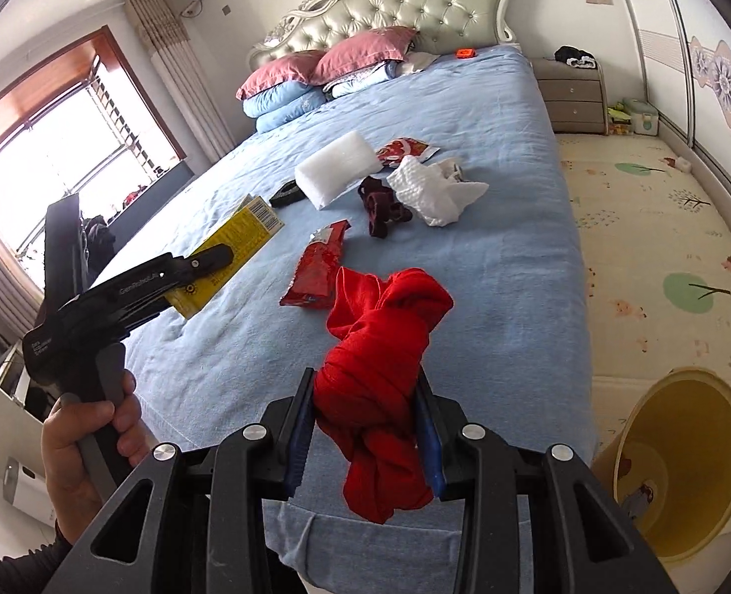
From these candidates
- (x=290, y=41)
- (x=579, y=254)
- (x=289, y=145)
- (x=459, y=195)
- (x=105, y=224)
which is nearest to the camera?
(x=579, y=254)

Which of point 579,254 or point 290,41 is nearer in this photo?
point 579,254

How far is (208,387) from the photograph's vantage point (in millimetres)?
231

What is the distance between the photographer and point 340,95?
1.51m

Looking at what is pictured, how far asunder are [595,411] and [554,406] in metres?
0.59

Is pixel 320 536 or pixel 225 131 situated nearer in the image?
pixel 320 536

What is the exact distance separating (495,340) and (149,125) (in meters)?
2.96

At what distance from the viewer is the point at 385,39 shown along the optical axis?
1.18m

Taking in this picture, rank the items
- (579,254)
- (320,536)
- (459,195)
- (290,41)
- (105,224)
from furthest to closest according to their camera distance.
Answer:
(290,41)
(105,224)
(459,195)
(579,254)
(320,536)

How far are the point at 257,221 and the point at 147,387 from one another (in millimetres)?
235

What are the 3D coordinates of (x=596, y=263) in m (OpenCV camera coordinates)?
(0.698, -0.101, 0.726)

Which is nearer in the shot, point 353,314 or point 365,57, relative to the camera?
point 353,314

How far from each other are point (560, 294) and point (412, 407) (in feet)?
0.46

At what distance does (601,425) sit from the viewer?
46.8cm

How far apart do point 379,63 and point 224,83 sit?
1.68 m

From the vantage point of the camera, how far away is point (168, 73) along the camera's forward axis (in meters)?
1.55

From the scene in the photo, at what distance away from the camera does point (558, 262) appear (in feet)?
0.63

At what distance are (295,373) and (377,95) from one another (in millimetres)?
1171

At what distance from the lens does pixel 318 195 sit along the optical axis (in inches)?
12.22

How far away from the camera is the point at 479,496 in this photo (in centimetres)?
5.2

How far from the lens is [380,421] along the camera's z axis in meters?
0.10

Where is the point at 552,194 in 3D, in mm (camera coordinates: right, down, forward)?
(185, -101, 248)

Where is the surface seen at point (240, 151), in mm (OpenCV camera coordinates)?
(-756, -888, 1597)
